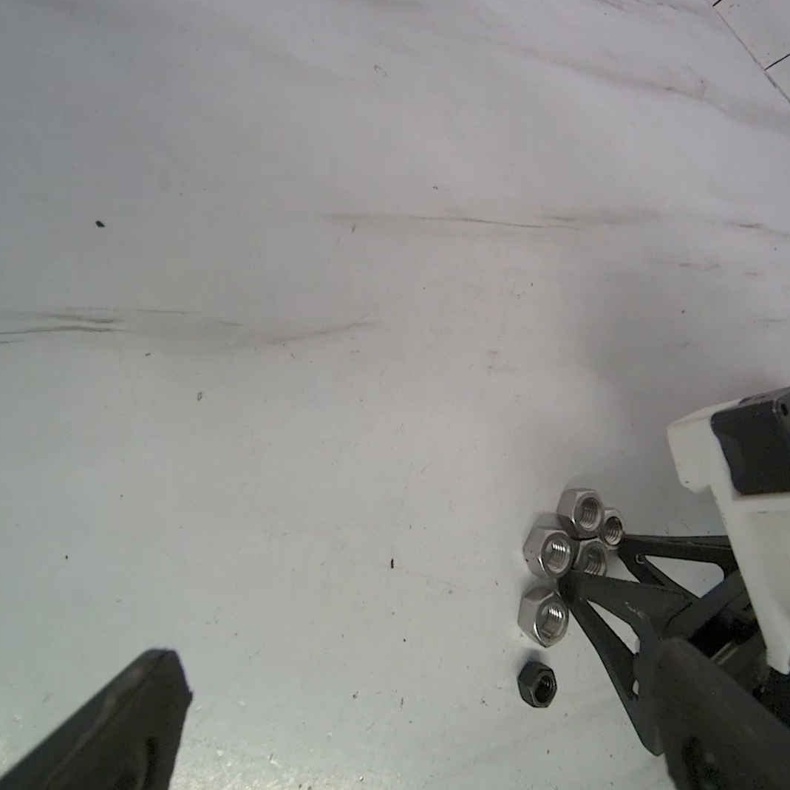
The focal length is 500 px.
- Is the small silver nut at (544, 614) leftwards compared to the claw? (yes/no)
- No.
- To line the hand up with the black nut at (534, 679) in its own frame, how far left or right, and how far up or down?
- 2.8 in to the right; 6.1 in down.
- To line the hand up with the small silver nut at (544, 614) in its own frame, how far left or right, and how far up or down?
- 3.1 in to the right; 5.3 in down.
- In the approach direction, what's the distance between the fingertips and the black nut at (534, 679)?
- Approximately 4.0 in.
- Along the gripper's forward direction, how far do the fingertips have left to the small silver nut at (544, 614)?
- Approximately 4.8 in.
